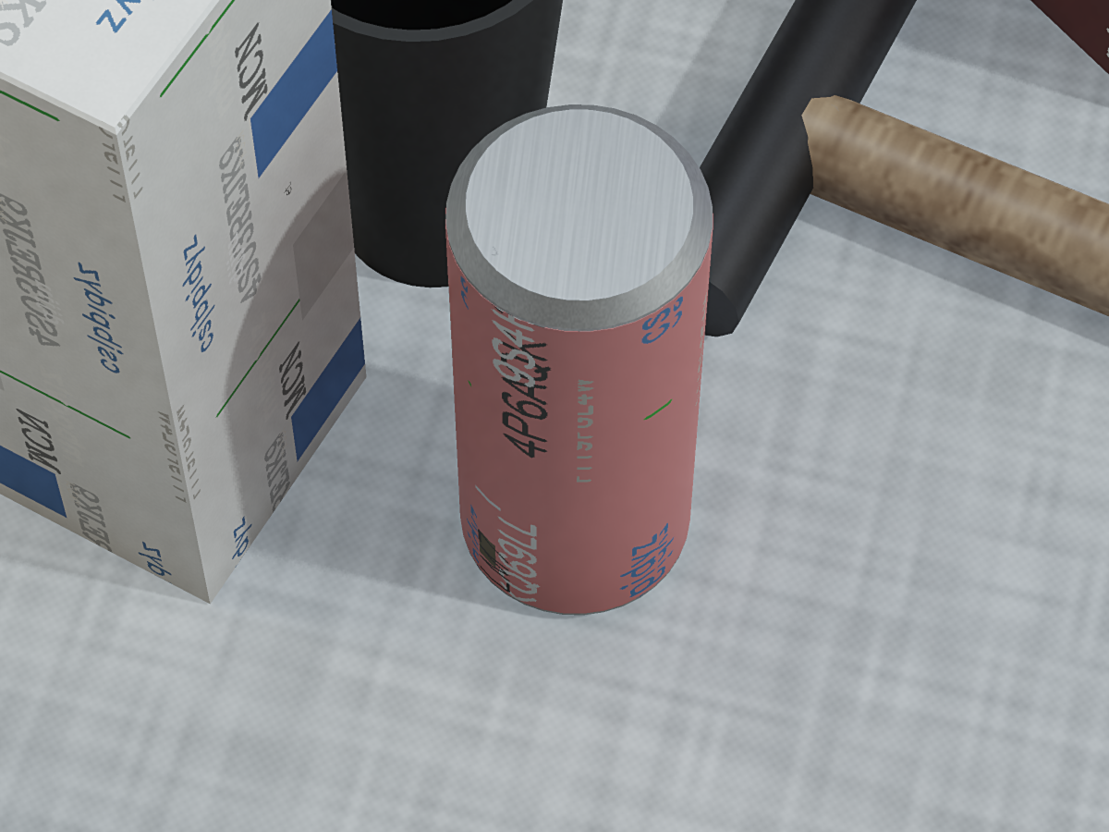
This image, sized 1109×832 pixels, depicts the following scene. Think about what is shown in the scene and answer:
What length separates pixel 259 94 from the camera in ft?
2.139

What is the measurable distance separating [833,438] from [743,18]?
123 mm

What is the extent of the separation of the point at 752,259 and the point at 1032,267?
0.067 meters

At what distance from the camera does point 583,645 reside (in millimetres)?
759

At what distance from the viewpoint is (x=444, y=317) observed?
802mm

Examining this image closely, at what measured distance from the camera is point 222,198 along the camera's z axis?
65.9 centimetres

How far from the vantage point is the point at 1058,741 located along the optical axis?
74.8 cm

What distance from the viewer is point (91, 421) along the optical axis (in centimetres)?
71.3

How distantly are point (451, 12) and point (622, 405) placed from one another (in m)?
0.150

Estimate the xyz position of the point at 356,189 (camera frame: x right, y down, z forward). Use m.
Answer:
(-0.046, -0.053, 0.773)

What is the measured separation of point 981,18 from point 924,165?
70 mm

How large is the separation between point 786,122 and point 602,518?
0.427 ft

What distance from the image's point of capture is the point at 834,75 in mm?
807

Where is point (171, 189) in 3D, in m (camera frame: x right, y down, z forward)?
(-0.073, -0.043, 0.633)

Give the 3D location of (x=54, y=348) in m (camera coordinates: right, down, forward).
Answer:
(-0.104, -0.014, 0.692)

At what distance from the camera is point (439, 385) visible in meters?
0.793

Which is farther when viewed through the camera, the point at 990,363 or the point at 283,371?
the point at 990,363

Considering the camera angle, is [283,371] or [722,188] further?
[722,188]

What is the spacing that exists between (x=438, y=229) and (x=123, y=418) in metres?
0.109

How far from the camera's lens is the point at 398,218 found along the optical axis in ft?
2.546
